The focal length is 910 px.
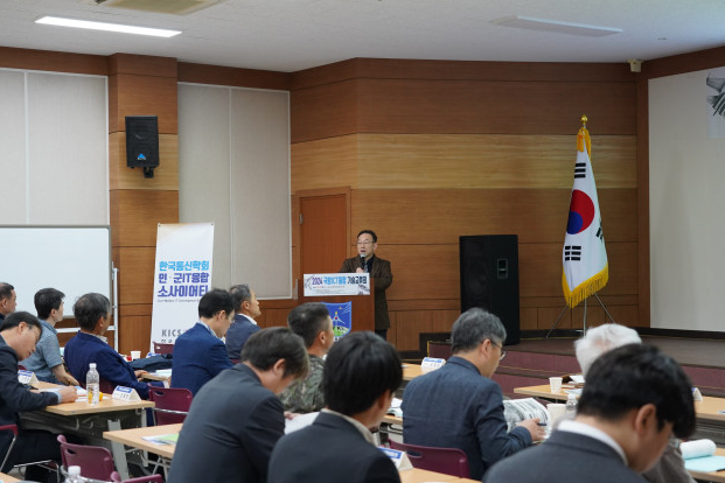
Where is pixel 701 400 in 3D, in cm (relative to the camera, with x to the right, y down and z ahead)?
(194, 92, 520)

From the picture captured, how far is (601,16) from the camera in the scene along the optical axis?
8928 millimetres

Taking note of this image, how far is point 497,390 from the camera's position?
3.62 meters

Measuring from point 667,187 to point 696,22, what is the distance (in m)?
2.45

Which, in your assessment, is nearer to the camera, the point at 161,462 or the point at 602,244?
the point at 161,462

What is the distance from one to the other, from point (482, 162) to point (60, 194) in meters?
4.96

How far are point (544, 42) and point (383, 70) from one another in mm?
1915

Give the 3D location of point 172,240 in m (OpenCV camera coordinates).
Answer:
(-2.16, -0.01, 10.26)

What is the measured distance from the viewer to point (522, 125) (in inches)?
435

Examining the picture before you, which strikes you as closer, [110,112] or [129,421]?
[129,421]

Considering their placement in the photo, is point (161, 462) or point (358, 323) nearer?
point (161, 462)

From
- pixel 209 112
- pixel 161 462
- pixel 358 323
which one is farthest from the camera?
pixel 209 112

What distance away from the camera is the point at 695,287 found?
1076 cm

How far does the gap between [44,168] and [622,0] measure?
253 inches

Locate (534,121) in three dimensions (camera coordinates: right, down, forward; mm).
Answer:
(2104, -1467, 11099)

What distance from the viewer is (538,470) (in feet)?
5.88

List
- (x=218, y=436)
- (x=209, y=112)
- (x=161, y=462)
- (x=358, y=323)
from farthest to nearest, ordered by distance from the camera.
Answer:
(x=209, y=112), (x=358, y=323), (x=161, y=462), (x=218, y=436)

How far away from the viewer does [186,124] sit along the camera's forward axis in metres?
10.9

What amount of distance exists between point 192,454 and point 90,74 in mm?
8228

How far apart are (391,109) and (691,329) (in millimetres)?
4437

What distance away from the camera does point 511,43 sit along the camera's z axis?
33.0 feet

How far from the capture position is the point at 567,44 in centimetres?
1017

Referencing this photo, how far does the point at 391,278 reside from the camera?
9954 millimetres
